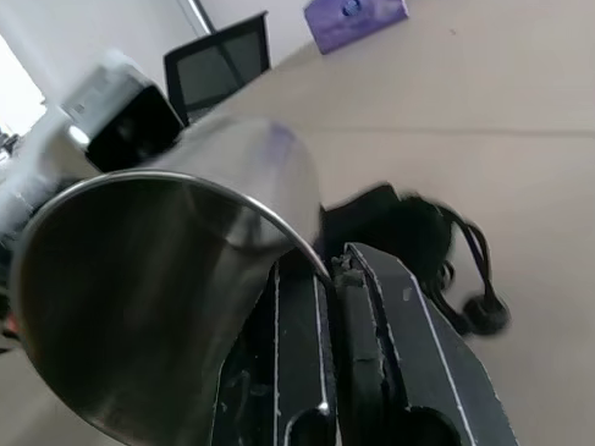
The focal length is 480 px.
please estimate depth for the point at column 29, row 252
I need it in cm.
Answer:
8.5 centimeters
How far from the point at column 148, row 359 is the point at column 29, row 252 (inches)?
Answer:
1.7 inches
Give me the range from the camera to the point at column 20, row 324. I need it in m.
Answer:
0.088 meters
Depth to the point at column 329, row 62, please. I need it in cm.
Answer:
70.7 centimeters
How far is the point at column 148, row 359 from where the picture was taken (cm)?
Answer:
11.5 centimeters
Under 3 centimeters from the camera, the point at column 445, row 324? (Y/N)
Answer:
N
